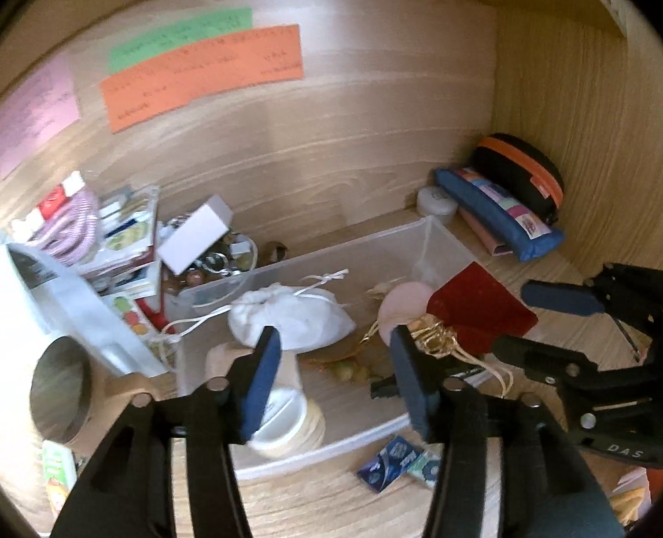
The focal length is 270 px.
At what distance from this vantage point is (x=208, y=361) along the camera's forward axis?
0.19 meters

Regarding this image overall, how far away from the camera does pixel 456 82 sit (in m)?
0.29

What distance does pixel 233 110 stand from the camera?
0.22 metres

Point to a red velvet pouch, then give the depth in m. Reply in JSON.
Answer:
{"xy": [477, 309], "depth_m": 0.180}

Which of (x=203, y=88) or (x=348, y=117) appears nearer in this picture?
(x=203, y=88)

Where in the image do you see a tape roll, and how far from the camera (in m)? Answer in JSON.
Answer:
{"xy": [289, 423], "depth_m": 0.109}

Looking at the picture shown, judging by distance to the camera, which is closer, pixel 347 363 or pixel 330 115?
pixel 347 363

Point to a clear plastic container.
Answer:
(429, 232)

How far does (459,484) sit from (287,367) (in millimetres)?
164

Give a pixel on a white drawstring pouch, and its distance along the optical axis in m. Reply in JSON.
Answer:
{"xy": [292, 318], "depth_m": 0.188}

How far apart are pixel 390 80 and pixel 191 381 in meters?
0.39

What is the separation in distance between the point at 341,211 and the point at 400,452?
297 millimetres

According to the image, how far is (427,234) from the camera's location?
26.7cm

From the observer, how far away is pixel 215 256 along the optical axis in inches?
9.71

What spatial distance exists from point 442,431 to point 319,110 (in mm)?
318

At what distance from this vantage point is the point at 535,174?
0.883ft

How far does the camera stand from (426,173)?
0.38 metres

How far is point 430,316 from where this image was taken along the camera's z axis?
196 mm

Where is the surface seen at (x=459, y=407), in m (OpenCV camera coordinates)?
(0.035, 0.038, 0.061)

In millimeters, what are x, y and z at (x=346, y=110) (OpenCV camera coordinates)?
(17, -194, 290)

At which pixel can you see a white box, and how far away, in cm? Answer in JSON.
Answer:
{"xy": [196, 235], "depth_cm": 21.6}
